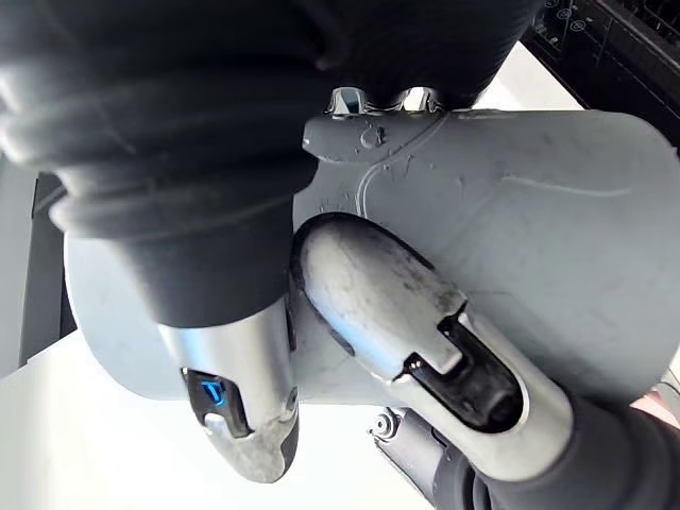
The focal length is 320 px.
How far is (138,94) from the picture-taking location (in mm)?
43

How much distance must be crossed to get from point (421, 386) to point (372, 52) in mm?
67

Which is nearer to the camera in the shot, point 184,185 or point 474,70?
point 184,185

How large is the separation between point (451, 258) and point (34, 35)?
8.0 centimetres

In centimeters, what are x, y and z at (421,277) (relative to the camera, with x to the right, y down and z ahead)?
(1.8, 0.2, 6.5)

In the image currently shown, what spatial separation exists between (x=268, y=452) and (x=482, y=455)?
1.81 inches

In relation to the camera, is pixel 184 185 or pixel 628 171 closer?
pixel 184 185

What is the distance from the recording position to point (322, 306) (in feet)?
0.224

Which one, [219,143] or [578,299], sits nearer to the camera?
[219,143]

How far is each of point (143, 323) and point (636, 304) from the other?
12.5cm

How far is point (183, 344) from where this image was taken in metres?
0.064

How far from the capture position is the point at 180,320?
2.44 inches

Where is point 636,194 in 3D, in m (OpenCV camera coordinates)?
(0.069, -0.016, 0.072)

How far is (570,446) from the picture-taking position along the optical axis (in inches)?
2.48

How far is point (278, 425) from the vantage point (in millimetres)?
72

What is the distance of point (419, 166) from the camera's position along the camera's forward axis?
0.260 ft

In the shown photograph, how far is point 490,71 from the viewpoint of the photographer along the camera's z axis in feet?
0.245

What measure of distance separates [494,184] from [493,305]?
29 mm

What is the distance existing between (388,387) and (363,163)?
53 mm

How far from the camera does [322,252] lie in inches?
2.65

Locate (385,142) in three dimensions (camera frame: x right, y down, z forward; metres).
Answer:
(0.014, -0.031, 0.082)
